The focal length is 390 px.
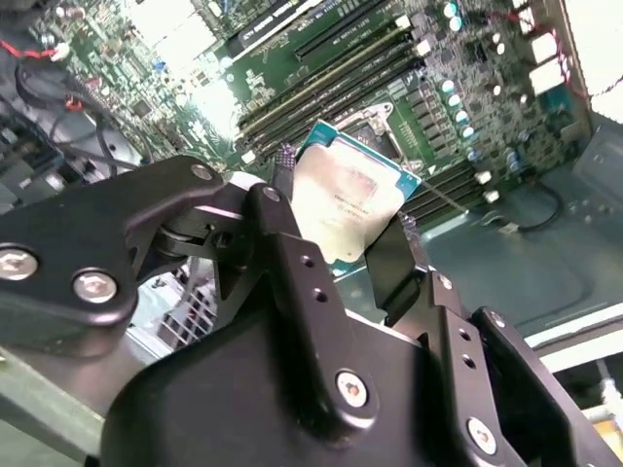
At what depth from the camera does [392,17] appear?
0.262 m

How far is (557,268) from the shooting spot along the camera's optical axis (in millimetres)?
247

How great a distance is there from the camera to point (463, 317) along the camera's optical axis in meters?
0.110

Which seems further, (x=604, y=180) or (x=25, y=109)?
(x=25, y=109)

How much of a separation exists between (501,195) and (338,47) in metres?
0.186

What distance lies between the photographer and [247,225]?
0.345 ft

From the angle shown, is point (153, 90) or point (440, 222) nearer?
point (153, 90)

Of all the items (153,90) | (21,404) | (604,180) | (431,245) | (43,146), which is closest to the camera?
(21,404)

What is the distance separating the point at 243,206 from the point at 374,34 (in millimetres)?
214

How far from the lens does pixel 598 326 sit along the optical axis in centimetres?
20.8

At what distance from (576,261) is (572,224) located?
1.54 inches

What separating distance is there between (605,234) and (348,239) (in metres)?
0.195

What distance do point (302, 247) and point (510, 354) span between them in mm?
63

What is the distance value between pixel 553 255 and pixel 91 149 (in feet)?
1.162

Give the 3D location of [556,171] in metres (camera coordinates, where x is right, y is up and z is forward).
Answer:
(0.202, 0.049, 0.314)

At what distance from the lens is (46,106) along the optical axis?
0.950 feet

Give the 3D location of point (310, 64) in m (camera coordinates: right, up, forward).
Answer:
(0.000, 0.121, 0.280)

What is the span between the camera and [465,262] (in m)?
0.303

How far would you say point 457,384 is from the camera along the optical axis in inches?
2.97

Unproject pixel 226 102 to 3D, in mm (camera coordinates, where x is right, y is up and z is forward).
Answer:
(-64, 99, 297)

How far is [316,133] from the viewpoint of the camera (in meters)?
0.135

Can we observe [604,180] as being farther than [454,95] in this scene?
No

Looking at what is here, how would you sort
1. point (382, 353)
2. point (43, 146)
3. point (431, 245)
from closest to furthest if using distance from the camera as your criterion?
point (382, 353)
point (43, 146)
point (431, 245)
